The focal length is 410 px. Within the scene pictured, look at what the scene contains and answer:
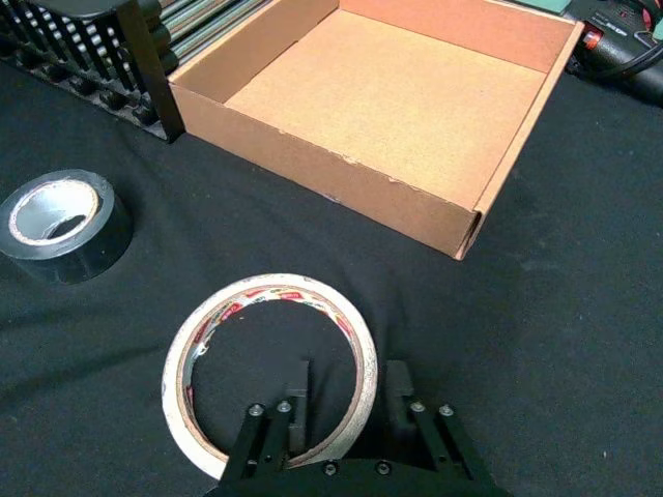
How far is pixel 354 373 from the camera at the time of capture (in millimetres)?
184

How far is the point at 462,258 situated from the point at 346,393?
3.72 inches

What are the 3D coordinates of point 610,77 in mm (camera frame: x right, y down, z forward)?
(203, -130, 296)

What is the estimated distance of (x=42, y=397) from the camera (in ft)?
0.587

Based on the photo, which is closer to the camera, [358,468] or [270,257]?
[358,468]

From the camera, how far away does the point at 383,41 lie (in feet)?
1.102

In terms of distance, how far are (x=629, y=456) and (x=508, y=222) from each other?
0.402ft

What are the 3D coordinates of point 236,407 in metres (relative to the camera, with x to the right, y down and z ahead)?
(-0.042, 0.066, 0.176)

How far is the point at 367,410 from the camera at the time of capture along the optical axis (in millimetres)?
173

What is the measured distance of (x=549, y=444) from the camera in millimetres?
167

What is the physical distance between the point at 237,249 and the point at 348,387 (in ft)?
0.311

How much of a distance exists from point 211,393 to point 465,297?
129 mm

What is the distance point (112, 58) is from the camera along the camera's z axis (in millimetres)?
247

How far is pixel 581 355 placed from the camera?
7.39 inches

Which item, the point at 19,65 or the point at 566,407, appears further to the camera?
the point at 19,65

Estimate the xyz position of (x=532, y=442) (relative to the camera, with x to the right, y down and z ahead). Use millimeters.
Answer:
(83, 78, 167)

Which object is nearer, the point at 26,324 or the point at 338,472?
the point at 338,472

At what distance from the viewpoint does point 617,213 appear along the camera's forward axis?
234 millimetres

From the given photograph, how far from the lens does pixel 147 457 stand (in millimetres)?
165

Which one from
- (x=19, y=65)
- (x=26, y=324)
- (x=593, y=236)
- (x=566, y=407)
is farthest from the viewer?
(x=19, y=65)

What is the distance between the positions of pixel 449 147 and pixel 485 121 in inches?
1.55

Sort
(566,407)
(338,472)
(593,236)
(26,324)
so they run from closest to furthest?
(338,472) < (566,407) < (26,324) < (593,236)

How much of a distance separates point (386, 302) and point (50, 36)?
0.940 feet
